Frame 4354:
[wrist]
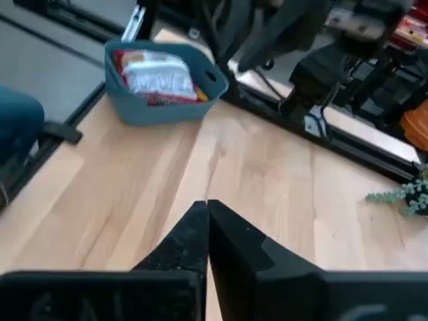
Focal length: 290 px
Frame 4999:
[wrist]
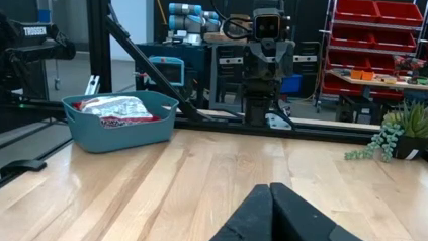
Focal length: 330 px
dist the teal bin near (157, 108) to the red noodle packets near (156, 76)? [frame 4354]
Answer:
56 mm
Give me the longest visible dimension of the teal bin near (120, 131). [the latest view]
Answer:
192 mm
